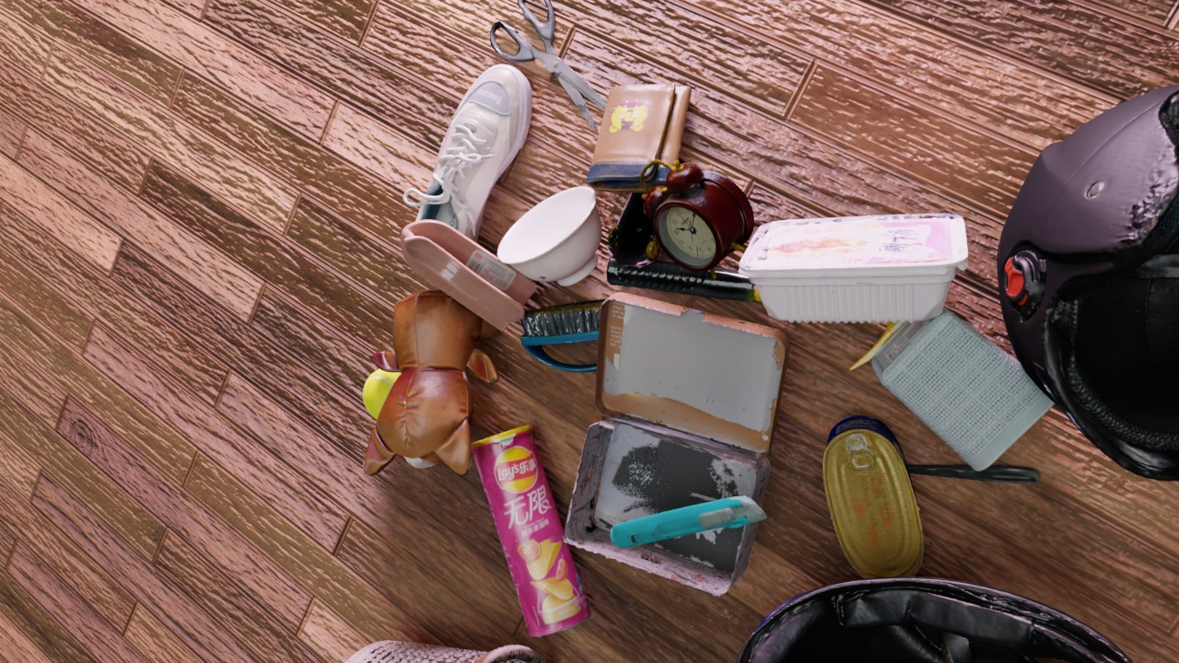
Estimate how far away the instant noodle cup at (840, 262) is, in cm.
71.0
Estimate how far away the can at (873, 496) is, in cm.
75.8
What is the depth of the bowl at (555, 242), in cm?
86.7
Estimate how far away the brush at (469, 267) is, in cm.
85.9
